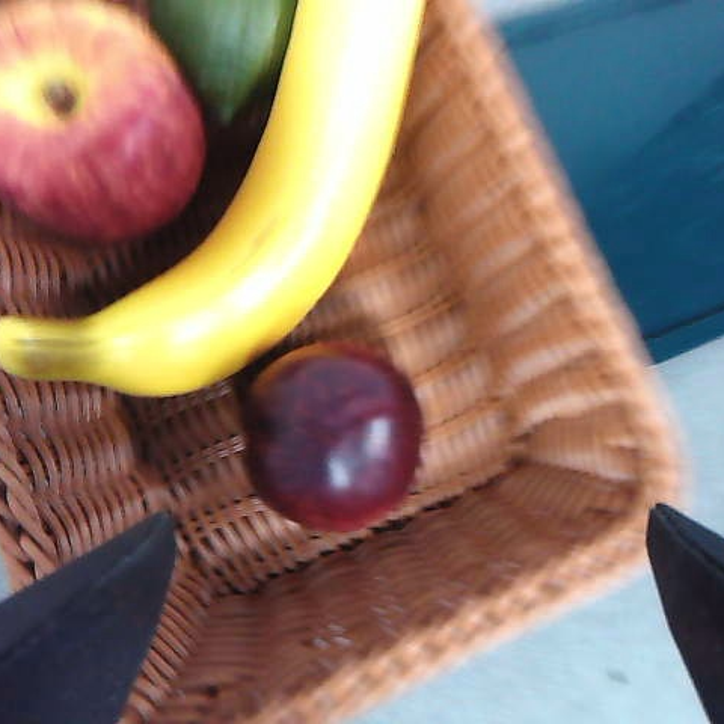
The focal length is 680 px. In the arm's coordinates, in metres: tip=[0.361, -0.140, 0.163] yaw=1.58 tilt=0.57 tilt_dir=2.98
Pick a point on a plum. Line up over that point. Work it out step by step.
Plum: pixel (331, 435)
Spot straight below the gripper: (387, 518)
Error right in the picture ≈ -0.017 m
Error up in the picture ≈ 0.024 m
Picture right, in the arm's axes = (cos(yaw), sin(yaw)) = (cos(1.58), sin(1.58)) = (-0.009, 1.000)
Picture up, in the arm's axes = (-sin(yaw), cos(yaw)) = (-1.000, -0.009)
Move = error right · picture right + error up · picture up = -0.017 · (-0.009, 1.000) + 0.024 · (-1.000, -0.009) = (-0.024, -0.017) m
New position = tip + move = (0.361, -0.140) + (-0.024, -0.017) = (0.337, -0.157) m
Length of the move = √((-0.024)² + (-0.017)²) = 0.029 m
Lined up already (within 0.02 m)? 0.029 ≥ 0.02, so no
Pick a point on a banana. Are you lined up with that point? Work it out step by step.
Banana: pixel (260, 227)
Spot straight below the gripper: (387, 518)
Error right in the picture ≈ -0.040 m
Error up in the picture ≈ 0.092 m
Picture right, in the arm's axes = (cos(yaw), sin(yaw)) = (cos(1.58), sin(1.58)) = (-0.009, 1.000)
Picture up, in the arm's axes = (-sin(yaw), cos(yaw)) = (-1.000, -0.009)
Move = error right · picture right + error up · picture up = -0.040 · (-0.009, 1.000) + 0.092 · (-1.000, -0.009) = (-0.092, -0.041) m
New position = tip + move = (0.361, -0.140) + (-0.092, -0.041) = (0.269, -0.181) m
Length of the move = √((-0.092)² + (-0.041)²) = 0.101 m
Lined up (within 0.02 m)? 0.101 ≥ 0.02, so no
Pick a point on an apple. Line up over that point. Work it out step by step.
Apple: pixel (76, 119)
Spot straight below the gripper: (387, 518)
Error right in the picture ≈ -0.089 m
Error up in the picture ≈ 0.112 m
Picture right, in the arm's axes = (cos(yaw), sin(yaw)) = (cos(1.58), sin(1.58)) = (-0.009, 1.000)
Picture up, in the arm's axes = (-sin(yaw), cos(yaw)) = (-1.000, -0.009)
Move = error right · picture right + error up · picture up = -0.089 · (-0.009, 1.000) + 0.112 · (-1.000, -0.009) = (-0.111, -0.090) m
New position = tip + move = (0.361, -0.140) + (-0.111, -0.090) = (0.250, -0.230) m
Length of the move = √((-0.111)² + (-0.090)²) = 0.143 m
Lined up already (within 0.02 m)? 0.143 ≥ 0.02, so no
